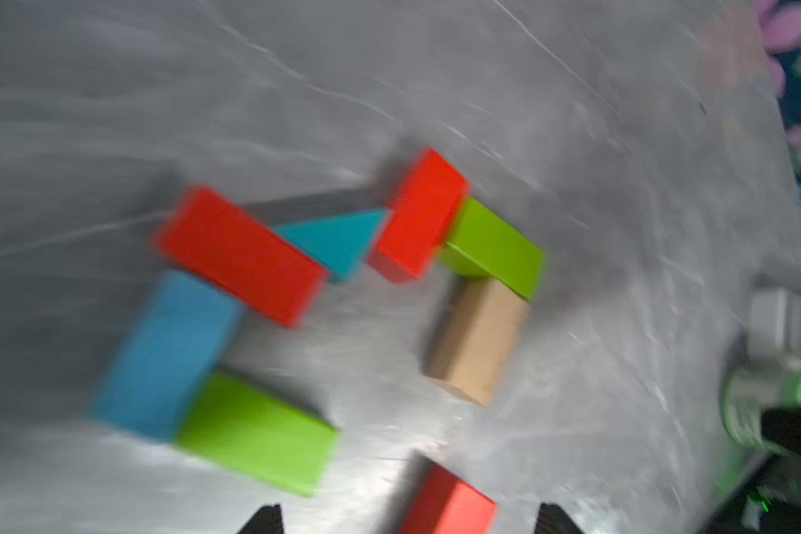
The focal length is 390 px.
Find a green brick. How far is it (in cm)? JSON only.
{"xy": [242, 428], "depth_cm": 15.8}
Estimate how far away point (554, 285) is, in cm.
26.8
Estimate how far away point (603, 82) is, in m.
0.300
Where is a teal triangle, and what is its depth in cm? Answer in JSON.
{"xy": [336, 241], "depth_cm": 17.7}
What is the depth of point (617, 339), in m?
0.290
